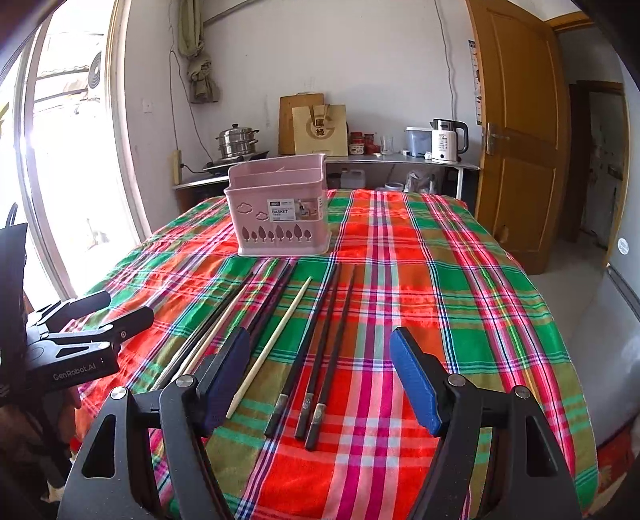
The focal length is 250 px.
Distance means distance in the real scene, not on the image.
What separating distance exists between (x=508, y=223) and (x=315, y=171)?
142.1 cm

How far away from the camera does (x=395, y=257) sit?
334 millimetres

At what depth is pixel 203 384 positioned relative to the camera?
0.070m

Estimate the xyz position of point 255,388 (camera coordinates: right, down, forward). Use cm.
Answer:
(-5.2, 9.9, 18.3)

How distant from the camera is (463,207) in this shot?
518 millimetres

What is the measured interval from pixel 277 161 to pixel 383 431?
402 millimetres

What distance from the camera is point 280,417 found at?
15.9 cm

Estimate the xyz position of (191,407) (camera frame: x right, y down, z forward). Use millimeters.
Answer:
(-40, 44, 61)

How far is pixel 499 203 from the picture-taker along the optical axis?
1.100 m

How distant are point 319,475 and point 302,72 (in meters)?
1.869

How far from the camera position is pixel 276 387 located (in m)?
0.183

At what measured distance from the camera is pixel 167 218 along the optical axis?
1355 mm

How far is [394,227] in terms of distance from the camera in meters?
0.424

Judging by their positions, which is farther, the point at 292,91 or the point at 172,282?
the point at 292,91

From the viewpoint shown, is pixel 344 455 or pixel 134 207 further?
pixel 134 207

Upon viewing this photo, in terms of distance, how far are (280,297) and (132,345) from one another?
0.637 feet

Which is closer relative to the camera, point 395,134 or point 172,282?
point 172,282
